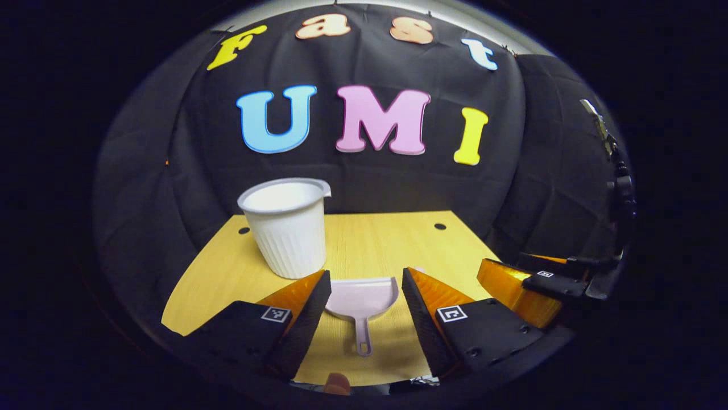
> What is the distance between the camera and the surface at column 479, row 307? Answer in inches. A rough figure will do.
3 inches
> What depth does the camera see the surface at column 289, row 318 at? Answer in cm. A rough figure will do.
7 centimeters
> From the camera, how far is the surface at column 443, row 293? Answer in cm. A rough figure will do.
10 centimeters
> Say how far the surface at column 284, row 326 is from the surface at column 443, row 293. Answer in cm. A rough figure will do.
10 centimeters
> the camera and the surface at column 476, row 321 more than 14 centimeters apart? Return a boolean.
false
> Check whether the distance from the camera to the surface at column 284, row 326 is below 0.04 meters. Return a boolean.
false
